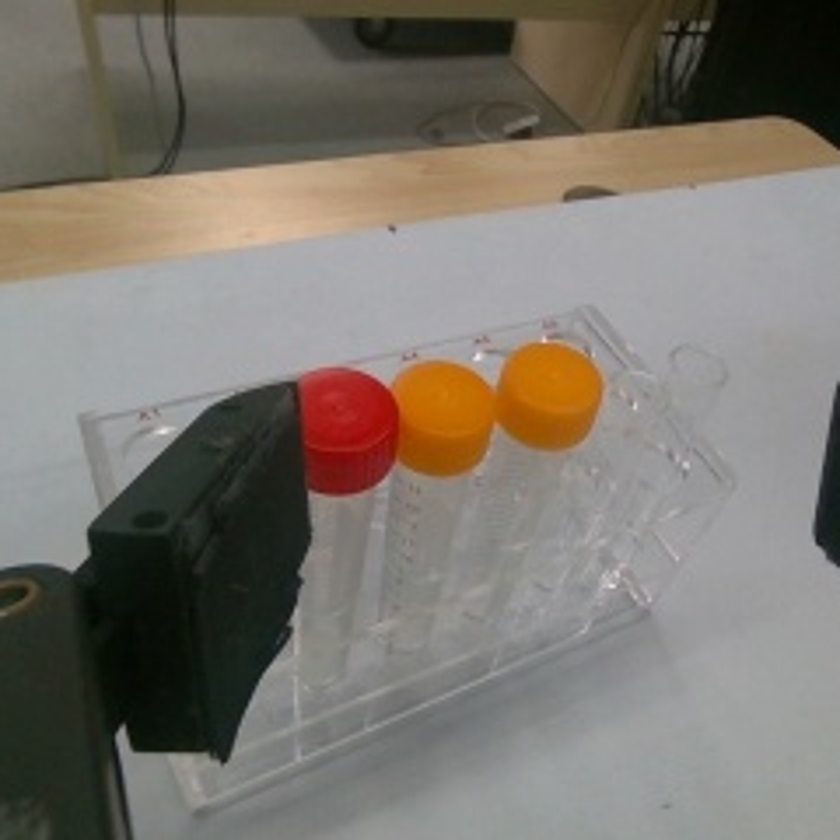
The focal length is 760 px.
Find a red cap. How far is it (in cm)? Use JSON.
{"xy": [348, 411], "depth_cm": 12.9}
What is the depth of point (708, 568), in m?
0.277
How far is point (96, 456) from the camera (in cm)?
18.0
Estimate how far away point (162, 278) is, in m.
0.332
